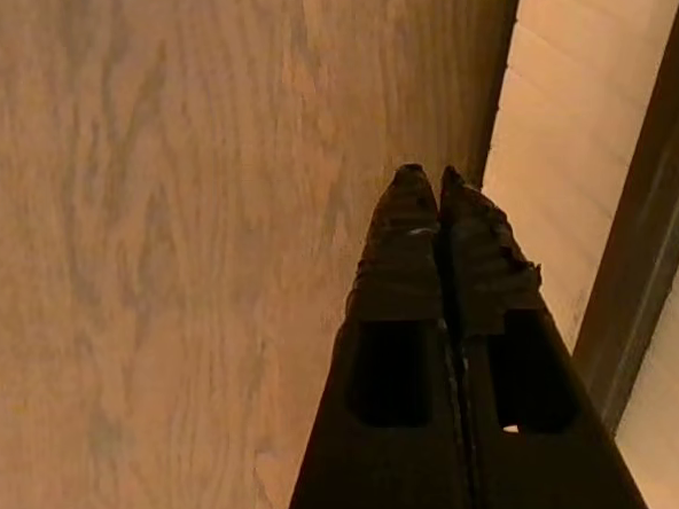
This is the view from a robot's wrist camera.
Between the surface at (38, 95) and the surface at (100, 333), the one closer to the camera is the surface at (38, 95).
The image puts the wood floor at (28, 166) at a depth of forty-six centimetres.
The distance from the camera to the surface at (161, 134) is forty-six centimetres.
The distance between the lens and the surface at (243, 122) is forty-seven centimetres.
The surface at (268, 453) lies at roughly sixty-three centimetres from the camera.
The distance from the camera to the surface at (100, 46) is forty-three centimetres.
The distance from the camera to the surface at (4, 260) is forty-nine centimetres.
